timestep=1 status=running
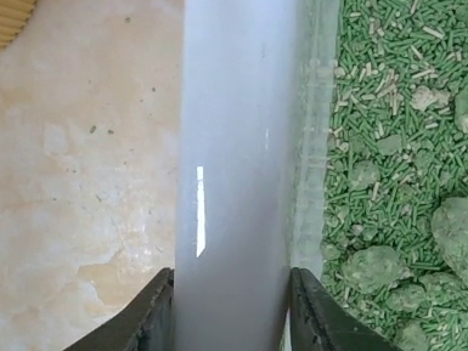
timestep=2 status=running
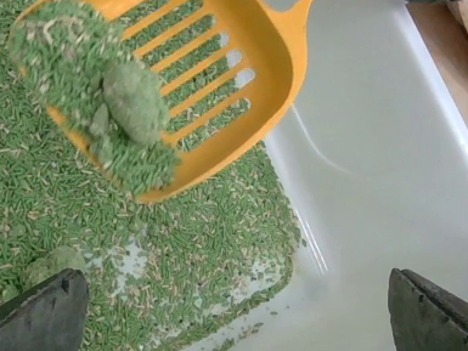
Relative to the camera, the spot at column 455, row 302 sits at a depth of 11 cm.
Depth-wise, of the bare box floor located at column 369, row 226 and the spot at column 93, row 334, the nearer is the spot at column 93, row 334.
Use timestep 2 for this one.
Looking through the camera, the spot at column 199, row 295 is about 35 cm away.
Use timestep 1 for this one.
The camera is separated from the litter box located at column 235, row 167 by 10 cm.
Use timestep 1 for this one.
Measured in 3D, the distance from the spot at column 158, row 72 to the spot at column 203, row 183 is 17 cm.
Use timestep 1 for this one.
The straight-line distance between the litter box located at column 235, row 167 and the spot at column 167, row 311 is 3 cm.
